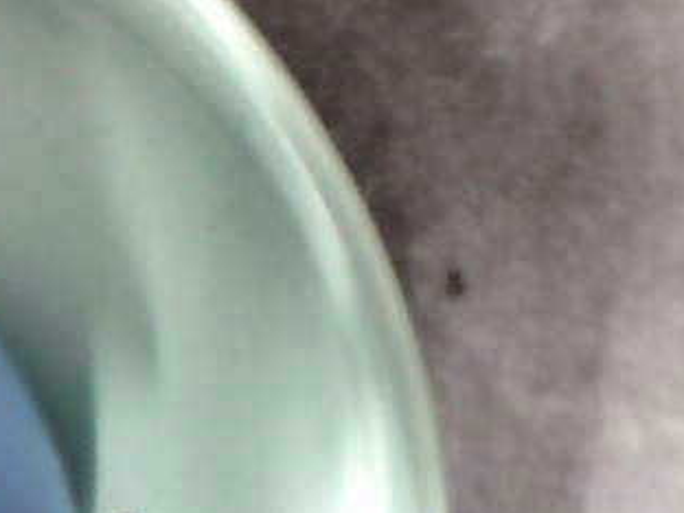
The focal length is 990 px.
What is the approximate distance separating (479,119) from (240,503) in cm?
6.9

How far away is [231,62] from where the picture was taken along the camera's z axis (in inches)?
4.43

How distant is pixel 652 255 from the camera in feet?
0.392

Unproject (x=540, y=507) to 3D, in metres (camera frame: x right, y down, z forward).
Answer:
(0.027, 0.034, 0.132)

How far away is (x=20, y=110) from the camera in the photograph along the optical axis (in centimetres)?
15.7

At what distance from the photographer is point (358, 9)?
0.132 m

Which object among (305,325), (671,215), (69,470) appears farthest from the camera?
(69,470)

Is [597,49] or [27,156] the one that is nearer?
[597,49]

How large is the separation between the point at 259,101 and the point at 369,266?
0.85 inches

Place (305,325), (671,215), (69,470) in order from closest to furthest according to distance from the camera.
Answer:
(671,215) → (305,325) → (69,470)

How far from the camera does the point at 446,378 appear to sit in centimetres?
13.5

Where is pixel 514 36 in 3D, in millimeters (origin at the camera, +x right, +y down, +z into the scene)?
(21, -27, 123)

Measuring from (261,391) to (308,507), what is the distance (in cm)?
1.9

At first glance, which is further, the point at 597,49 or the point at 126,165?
the point at 126,165

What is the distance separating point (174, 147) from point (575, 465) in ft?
0.236

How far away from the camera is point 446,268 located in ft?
0.433

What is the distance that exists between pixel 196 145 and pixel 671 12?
0.068 meters

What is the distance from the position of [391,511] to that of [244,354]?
3.2 cm

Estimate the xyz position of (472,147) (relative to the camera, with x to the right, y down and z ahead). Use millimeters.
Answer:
(17, -14, 128)

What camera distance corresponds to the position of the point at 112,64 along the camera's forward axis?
0.488ft

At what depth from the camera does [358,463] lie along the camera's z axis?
0.142 m

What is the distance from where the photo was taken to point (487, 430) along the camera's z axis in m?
0.133

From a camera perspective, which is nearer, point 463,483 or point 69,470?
point 463,483
